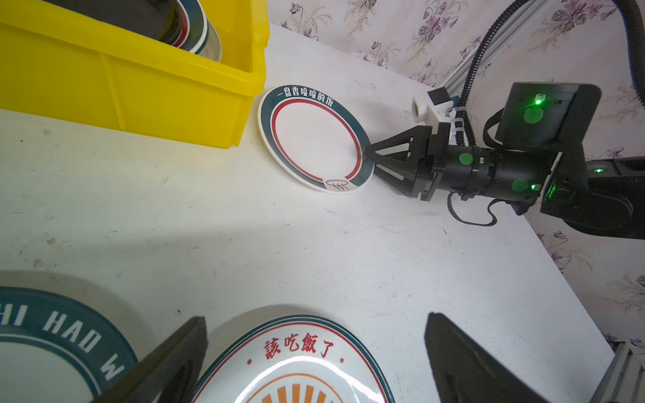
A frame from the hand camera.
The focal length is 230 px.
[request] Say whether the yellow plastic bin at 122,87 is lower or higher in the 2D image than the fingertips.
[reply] Higher
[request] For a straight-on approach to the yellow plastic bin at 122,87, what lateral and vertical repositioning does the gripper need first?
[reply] Left by 0.147 m, up by 0.081 m
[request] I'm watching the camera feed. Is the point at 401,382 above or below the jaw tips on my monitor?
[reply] Below
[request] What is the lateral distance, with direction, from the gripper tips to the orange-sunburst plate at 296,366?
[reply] Left by 0.017 m
